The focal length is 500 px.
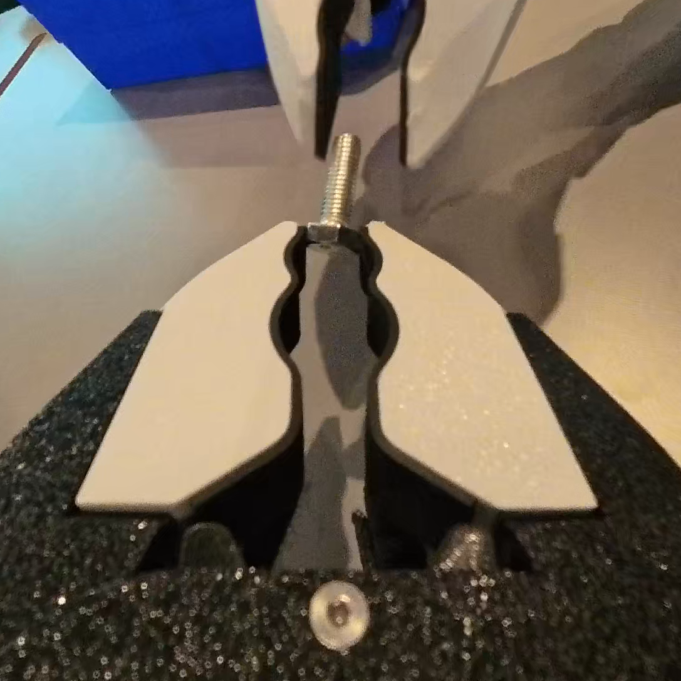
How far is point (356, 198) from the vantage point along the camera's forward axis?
0.251m

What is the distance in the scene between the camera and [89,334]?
26.5 centimetres

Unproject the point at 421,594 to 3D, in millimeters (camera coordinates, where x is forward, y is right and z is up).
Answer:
(56, 8, -25)

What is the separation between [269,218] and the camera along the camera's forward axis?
0.265m

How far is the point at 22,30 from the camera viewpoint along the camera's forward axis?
59.6 centimetres

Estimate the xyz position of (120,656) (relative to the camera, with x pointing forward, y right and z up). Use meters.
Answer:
(0.051, -0.020, -0.028)

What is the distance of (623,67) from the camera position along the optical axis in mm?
234

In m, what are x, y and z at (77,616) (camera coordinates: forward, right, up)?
(0.054, -0.026, -0.026)

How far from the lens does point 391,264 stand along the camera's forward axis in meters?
0.108

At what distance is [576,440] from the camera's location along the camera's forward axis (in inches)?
2.96

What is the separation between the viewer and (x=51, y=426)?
75 millimetres

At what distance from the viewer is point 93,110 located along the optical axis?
404mm
